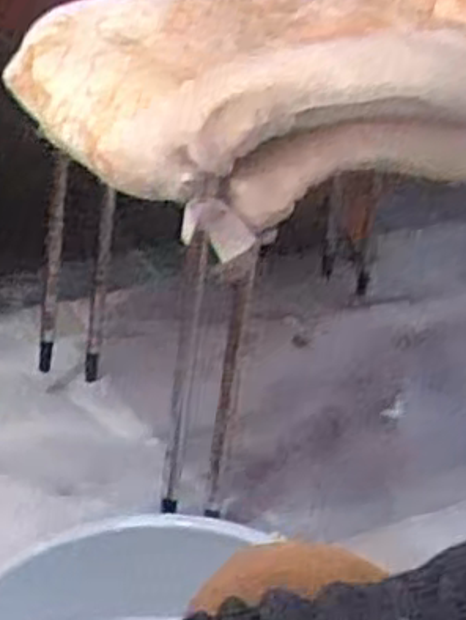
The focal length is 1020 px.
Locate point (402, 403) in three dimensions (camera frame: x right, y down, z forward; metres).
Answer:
(0.220, 0.123, 1.342)

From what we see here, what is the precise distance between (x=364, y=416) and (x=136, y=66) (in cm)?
55.1

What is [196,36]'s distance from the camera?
1.088 metres

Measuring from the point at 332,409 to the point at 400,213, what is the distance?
395 mm

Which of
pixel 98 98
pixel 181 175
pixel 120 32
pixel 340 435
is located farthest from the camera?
pixel 340 435

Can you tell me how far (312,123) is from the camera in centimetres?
88.5

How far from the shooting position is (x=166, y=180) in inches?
35.43

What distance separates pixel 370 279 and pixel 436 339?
179mm

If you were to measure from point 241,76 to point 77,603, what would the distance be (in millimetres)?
484

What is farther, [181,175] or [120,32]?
[120,32]

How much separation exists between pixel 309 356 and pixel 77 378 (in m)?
0.330

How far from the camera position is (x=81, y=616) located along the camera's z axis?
89.6 cm

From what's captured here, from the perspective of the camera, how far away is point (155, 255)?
1.466 m

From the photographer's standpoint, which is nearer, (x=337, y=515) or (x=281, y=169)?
(x=281, y=169)

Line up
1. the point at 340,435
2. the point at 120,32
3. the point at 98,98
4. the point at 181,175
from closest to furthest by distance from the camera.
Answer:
1. the point at 181,175
2. the point at 98,98
3. the point at 120,32
4. the point at 340,435

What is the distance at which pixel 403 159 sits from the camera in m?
0.994

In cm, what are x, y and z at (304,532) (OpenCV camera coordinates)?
(8.1, 25.2, 114.4)

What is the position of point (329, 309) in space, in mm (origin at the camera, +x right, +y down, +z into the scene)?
(143, 0, 1543)

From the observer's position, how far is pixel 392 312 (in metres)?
1.563

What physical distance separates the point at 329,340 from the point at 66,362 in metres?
0.384

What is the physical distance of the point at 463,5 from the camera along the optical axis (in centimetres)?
107.9

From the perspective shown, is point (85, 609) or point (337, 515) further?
point (337, 515)

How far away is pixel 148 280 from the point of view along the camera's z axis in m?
1.506
